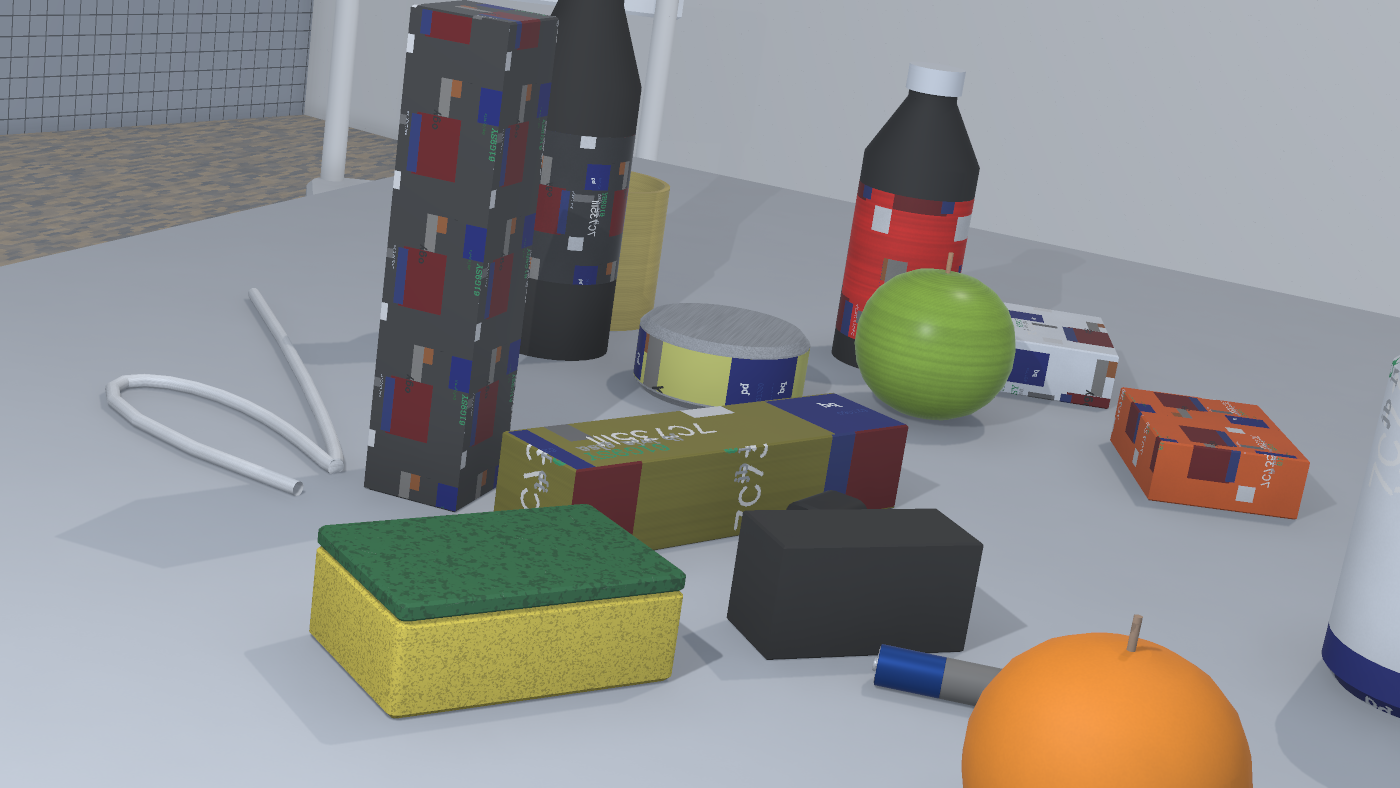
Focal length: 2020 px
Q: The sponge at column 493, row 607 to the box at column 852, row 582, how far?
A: 0.141 m
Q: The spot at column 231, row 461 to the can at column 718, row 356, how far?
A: 0.255 m
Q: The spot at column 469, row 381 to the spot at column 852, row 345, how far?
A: 0.355 m
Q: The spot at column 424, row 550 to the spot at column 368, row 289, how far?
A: 0.478 m
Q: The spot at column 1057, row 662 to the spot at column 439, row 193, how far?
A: 0.326 m
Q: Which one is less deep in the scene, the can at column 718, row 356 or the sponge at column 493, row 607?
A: The sponge
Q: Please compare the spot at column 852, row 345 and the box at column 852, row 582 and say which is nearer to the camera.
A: The box at column 852, row 582
